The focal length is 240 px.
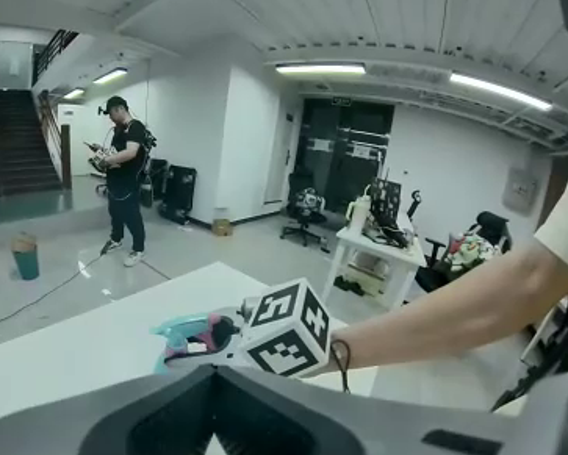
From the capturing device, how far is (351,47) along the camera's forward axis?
10.096 feet

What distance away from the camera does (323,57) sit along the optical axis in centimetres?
325.7

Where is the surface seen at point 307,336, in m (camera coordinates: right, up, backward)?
(0.025, -0.099, -0.209)

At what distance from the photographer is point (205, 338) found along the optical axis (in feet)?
0.957

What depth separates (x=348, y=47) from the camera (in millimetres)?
3091

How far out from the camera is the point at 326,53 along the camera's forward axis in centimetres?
322.7

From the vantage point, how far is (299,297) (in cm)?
23.3

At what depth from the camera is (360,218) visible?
1.749m

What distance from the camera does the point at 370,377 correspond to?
1.738ft

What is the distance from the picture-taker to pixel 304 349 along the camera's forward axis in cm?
21.1
